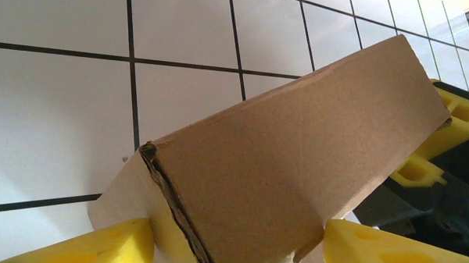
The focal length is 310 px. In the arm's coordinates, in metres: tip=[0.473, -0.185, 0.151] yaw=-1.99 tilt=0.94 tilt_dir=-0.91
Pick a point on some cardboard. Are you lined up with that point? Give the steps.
Cardboard: pixel (251, 181)
Going straight down, the gripper lands at: (237, 233)
Offset right in the picture ≈ -0.006 m, ignoring height (the point only appears right of the landing spot because of the viewpoint)
Offset up in the picture ≈ 0.014 m
Picture right, in the arm's axes = (cos(yaw), sin(yaw)) = (cos(-1.99), sin(-1.99)) = (-0.407, -0.913)
Picture up, in the arm's axes = (-sin(yaw), cos(yaw)) = (0.913, -0.407)
Move = offset right · picture right + offset up · picture up = -0.006 · (-0.407, -0.913) + 0.014 · (0.913, -0.407) = (0.015, 0.000) m
New position = tip + move = (0.473, -0.185) + (0.015, 0.000) = (0.488, -0.185) m
Length of the move = √(0.015² + 0.000²) = 0.015 m
Lined up (within 0.02 m)? 0.015 < 0.02, so yes
